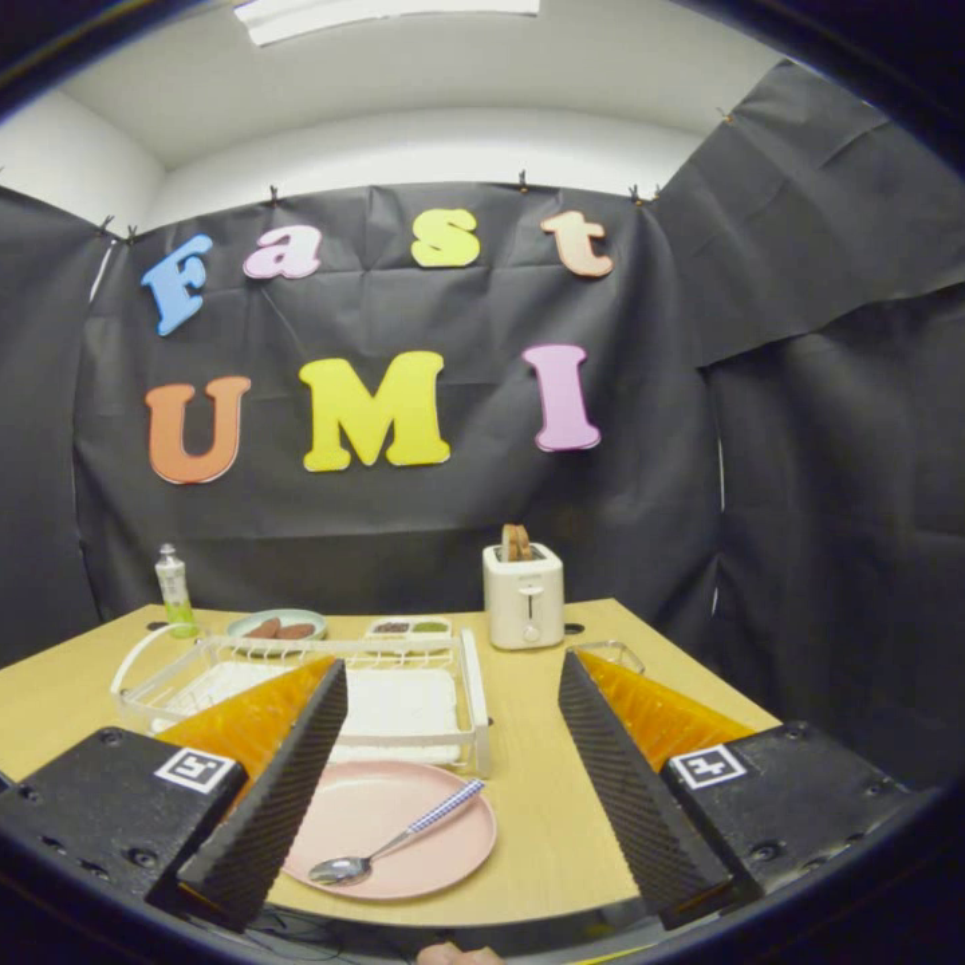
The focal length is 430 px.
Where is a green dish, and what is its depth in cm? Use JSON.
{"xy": [276, 625], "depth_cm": 77.7}
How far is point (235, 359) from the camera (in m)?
0.941
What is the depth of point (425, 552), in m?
0.982
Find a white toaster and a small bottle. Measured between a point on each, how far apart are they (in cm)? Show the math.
White toaster: at (524, 594), depth ≈ 65.3 cm
Small bottle: at (172, 590), depth ≈ 67.6 cm
Gap in the image plane ≈ 65.1 cm
Depth gap = 67.6 - 65.3 = 2.3 cm
Total distance = √(gap in the image plane² + depth gap²) = √(65.1² + 2.3²) = 65.1 cm
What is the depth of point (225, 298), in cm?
93.2
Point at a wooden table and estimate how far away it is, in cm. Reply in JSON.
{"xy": [544, 791], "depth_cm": 29.8}
